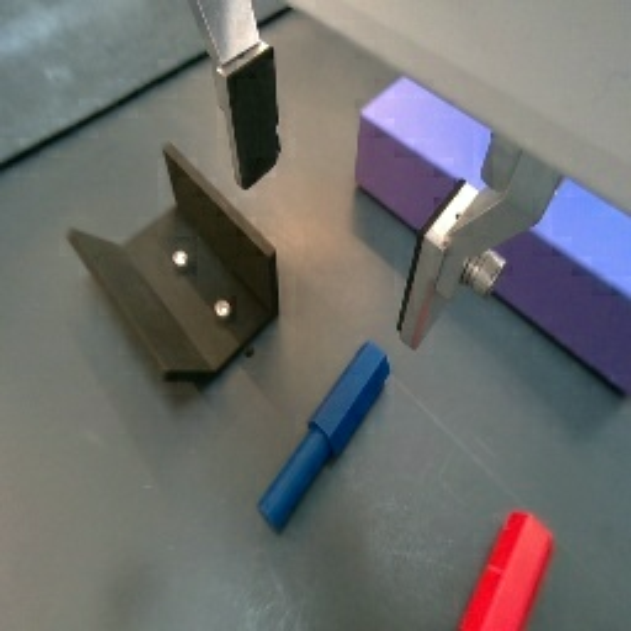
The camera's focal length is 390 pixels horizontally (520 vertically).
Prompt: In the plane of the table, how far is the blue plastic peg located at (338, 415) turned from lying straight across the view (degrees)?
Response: 49

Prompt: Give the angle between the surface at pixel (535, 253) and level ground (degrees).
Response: 90

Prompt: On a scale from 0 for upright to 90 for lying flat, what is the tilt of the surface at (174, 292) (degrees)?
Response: 90

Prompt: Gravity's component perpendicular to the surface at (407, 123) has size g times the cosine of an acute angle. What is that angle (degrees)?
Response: 0

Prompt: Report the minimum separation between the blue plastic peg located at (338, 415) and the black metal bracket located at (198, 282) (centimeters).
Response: 6.1

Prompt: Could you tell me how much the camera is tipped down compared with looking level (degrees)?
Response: 53

